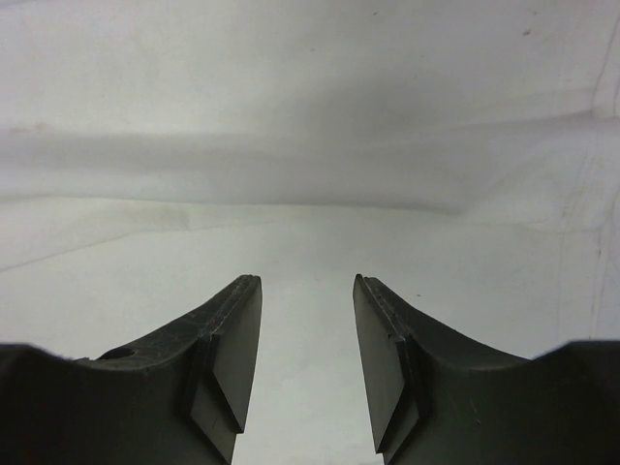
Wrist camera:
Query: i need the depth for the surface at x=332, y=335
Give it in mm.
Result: Approx. 244 millimetres
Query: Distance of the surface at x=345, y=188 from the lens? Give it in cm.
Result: Approx. 20.1 centimetres
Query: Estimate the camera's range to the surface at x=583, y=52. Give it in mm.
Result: Approx. 176 millimetres
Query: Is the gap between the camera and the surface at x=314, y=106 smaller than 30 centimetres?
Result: Yes
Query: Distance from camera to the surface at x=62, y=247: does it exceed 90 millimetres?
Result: Yes
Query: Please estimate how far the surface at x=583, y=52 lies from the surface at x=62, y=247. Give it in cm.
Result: Approx. 28.1 centimetres
